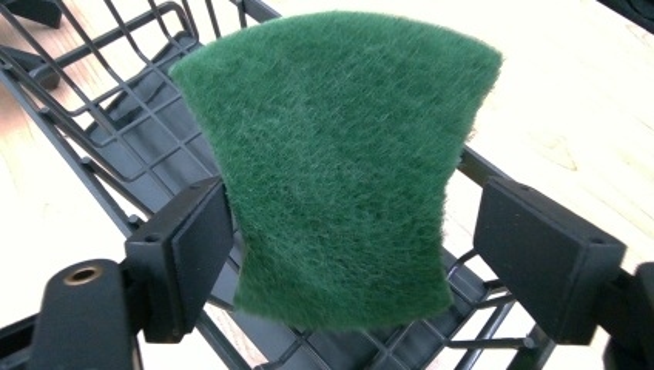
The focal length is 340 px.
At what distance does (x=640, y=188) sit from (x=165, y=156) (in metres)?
0.298

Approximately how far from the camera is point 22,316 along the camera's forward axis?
0.567 ft

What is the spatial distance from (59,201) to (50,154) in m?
0.037

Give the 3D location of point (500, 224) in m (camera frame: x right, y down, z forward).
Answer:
(0.046, 0.010, 0.087)

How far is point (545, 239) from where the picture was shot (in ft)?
0.235

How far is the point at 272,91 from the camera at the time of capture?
0.087 m

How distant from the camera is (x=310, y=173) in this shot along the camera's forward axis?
8.7 centimetres

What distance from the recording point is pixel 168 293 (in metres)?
0.066

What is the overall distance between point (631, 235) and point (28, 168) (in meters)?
0.379

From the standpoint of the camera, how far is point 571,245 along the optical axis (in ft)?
0.214

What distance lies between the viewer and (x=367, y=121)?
0.086 metres

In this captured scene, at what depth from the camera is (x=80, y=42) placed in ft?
0.848

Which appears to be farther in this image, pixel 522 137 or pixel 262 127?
pixel 522 137

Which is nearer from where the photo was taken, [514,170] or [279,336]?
[279,336]

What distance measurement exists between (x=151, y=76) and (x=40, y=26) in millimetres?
150

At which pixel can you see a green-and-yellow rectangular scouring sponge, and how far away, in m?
(340,162), 0.087 m

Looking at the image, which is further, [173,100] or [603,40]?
[603,40]

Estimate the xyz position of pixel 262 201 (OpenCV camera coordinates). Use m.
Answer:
(-0.017, 0.004, 0.089)
